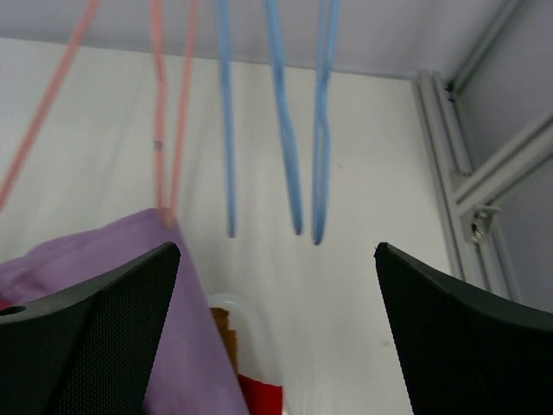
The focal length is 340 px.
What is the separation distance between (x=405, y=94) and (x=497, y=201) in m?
0.304

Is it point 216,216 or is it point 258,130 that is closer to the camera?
point 216,216

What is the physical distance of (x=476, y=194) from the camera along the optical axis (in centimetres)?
44.8

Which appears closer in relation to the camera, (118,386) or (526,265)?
(118,386)

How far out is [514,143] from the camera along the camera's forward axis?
380mm

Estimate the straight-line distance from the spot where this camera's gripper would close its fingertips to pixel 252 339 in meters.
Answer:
0.209

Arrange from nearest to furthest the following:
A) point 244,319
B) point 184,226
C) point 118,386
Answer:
point 118,386 → point 244,319 → point 184,226

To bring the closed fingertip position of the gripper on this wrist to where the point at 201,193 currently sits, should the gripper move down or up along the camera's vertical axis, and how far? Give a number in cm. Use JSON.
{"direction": "up", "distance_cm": 4.2}

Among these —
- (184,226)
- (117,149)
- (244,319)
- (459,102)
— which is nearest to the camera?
(244,319)

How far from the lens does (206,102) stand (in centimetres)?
59.9

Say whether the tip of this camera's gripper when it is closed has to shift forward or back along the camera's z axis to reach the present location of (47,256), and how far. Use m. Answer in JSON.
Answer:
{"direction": "forward", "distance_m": 0.095}

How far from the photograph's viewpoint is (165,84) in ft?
1.994

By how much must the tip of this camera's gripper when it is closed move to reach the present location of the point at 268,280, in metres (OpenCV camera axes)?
(-0.015, 0.078, 0.306)

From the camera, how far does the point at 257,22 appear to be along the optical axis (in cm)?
60.9

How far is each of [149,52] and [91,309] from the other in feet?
2.265

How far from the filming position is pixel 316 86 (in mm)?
627

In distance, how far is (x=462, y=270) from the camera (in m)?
0.471

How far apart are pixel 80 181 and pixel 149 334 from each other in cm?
46.5

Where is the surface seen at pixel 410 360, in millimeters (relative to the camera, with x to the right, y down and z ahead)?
(44, 51, 113)

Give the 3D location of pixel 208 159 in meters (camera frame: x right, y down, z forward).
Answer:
(-0.115, -0.080, 0.540)

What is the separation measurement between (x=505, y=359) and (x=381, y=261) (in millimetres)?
81

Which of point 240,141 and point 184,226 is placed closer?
point 184,226

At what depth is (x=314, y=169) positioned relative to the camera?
1.774 feet

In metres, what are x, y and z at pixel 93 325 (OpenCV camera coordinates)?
(-0.047, 0.029, 0.085)

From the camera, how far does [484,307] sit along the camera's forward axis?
81 mm

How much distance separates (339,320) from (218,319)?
17.9 centimetres

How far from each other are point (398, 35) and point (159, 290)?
0.666 m
